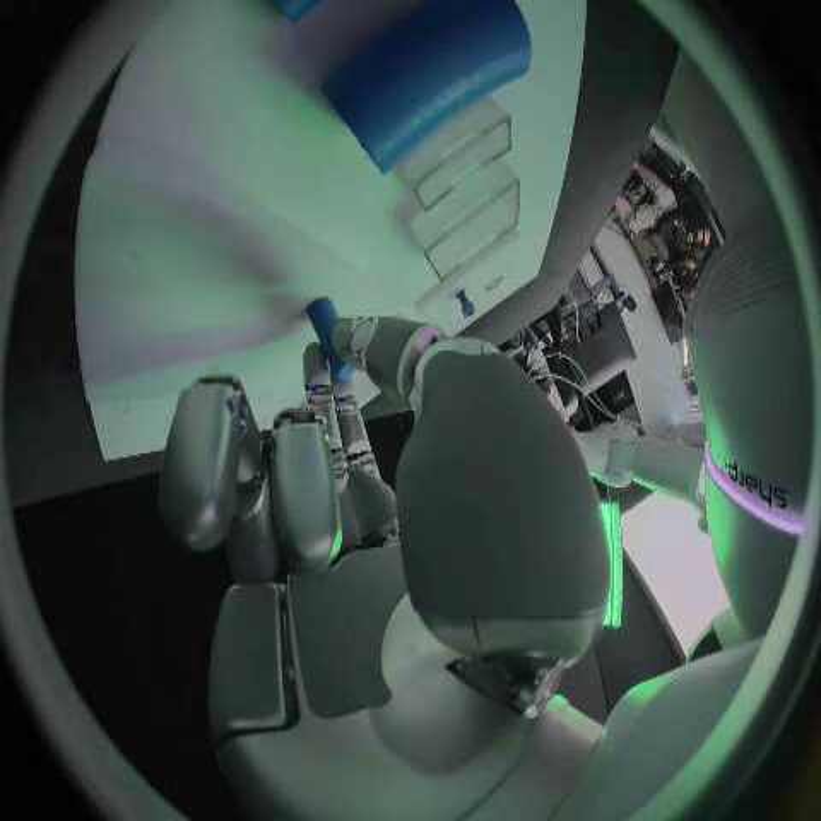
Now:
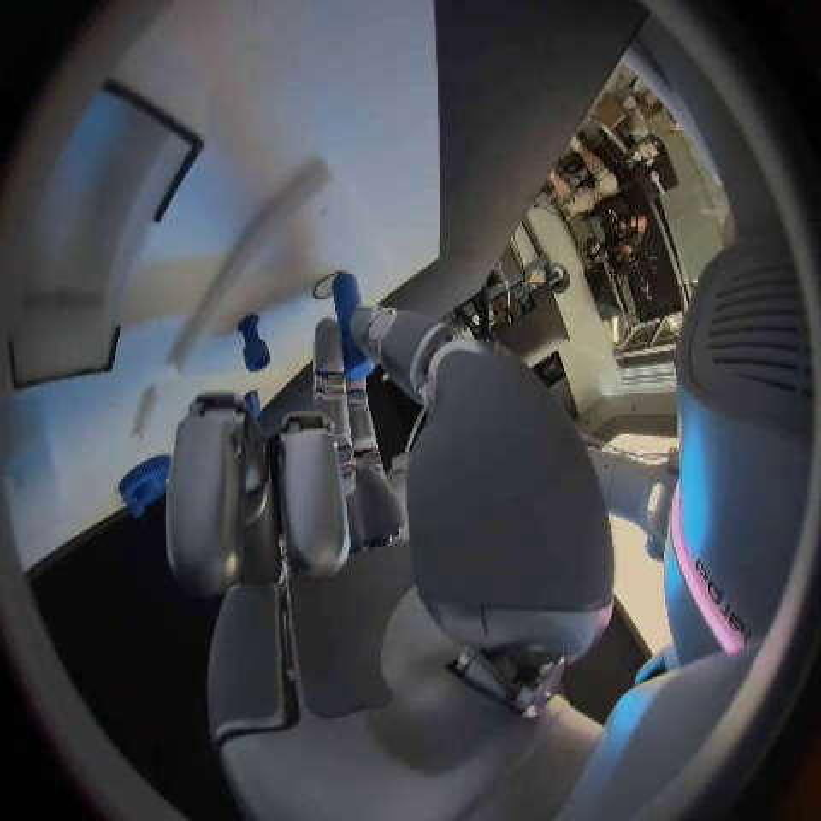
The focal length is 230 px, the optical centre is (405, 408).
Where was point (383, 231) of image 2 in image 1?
[520, 258]
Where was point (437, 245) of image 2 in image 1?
[538, 267]
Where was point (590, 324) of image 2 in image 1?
[659, 345]
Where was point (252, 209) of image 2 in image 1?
[491, 239]
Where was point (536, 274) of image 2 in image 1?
[602, 294]
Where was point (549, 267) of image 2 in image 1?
[615, 287]
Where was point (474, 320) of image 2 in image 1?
[549, 337]
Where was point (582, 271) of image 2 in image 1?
[648, 290]
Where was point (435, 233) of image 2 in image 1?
[539, 260]
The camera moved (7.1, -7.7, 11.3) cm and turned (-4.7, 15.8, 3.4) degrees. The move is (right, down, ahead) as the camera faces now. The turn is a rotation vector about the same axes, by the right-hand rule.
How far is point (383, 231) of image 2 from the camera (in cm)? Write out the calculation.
Match in image 1: (520, 258)
Lens distortion: too large to triangulate
Depth ≈ 12.1 cm
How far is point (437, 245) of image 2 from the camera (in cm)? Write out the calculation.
Match in image 1: (538, 267)
Lens distortion: too large to triangulate
Depth ≈ 18.4 cm
